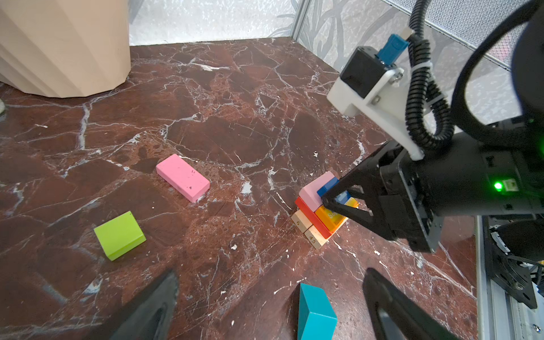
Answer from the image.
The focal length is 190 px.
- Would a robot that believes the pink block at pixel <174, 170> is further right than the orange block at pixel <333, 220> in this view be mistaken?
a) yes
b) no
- a
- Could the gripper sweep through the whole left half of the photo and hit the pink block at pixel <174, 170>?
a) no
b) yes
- b
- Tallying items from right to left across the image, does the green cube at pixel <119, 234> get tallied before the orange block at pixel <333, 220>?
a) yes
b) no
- b
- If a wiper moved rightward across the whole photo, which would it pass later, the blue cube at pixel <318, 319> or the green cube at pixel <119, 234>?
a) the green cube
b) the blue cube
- b
